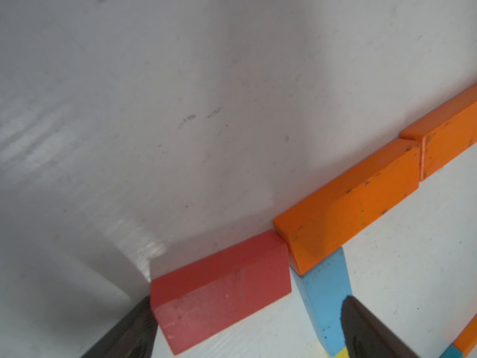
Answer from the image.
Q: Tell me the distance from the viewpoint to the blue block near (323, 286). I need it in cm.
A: It's roughly 12.0 centimeters from the lens.
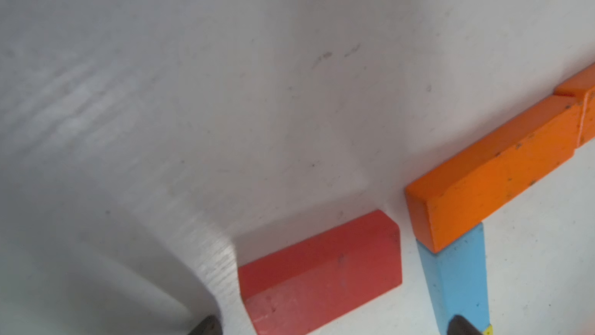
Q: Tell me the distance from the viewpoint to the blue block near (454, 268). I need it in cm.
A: It's roughly 12.5 centimeters from the lens.
